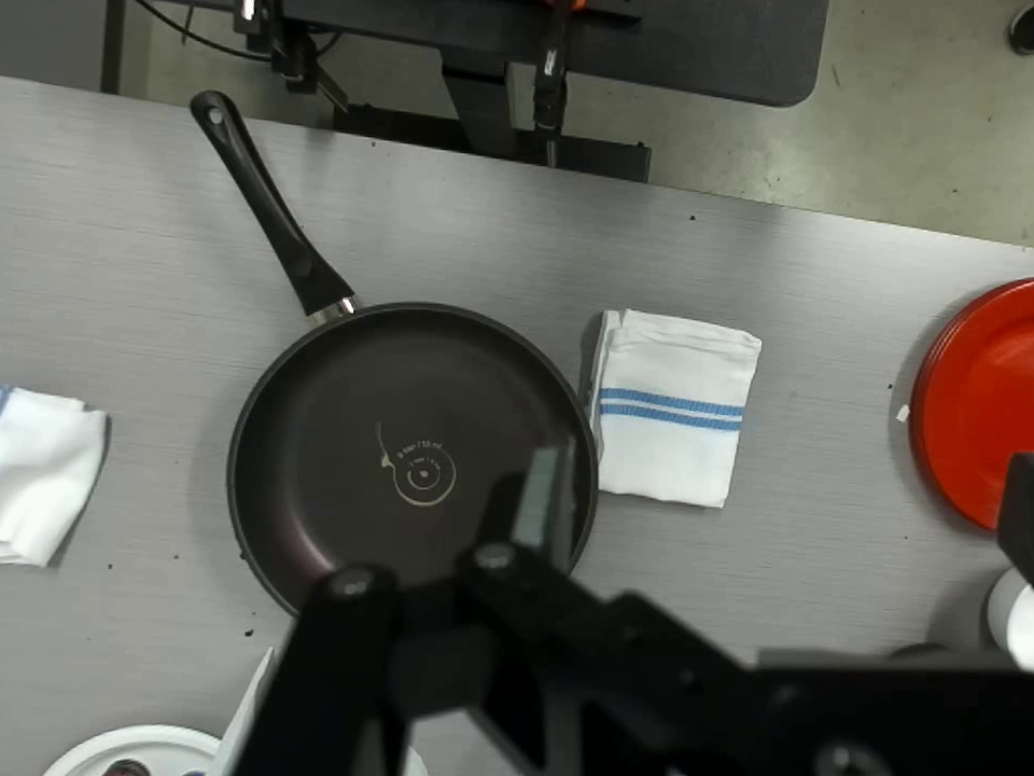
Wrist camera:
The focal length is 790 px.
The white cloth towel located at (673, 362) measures 139 millimeters across.
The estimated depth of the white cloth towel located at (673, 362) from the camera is 712 millimeters.
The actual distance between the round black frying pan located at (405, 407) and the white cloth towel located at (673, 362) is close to 241 millimeters.
